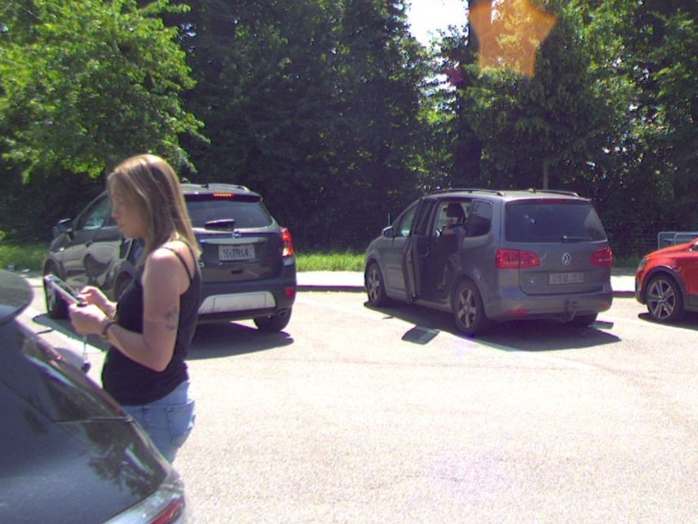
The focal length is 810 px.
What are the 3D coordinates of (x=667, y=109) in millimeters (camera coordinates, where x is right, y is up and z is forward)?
(10652, 4884, 25772)

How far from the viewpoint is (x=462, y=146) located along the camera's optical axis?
2628 cm

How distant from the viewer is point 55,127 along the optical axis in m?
18.0

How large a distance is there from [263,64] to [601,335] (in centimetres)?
2012

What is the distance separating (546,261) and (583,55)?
9788 millimetres

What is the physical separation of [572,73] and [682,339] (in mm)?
9792

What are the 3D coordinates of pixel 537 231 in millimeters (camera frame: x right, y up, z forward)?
(2198, 332, 9220)

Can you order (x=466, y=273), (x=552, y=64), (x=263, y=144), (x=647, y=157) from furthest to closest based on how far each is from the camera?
(x=263, y=144) → (x=647, y=157) → (x=552, y=64) → (x=466, y=273)

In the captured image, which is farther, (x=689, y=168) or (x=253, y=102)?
(x=253, y=102)

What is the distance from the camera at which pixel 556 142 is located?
17844 mm

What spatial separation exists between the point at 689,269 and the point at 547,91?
895 centimetres

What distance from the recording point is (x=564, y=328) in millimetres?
9374

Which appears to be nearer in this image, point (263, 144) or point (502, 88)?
point (502, 88)

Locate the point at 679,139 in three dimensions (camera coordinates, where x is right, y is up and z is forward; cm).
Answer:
(1002, 353, 2338)

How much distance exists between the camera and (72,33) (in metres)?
18.9

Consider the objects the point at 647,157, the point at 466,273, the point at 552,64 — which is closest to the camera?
the point at 466,273

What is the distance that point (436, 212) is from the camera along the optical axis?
1023 cm

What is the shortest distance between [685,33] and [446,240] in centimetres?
1739

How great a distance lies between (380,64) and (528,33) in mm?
8907

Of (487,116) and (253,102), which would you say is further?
(253,102)

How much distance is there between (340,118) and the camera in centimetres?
2612

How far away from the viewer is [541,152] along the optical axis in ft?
60.1

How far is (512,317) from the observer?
8.81m
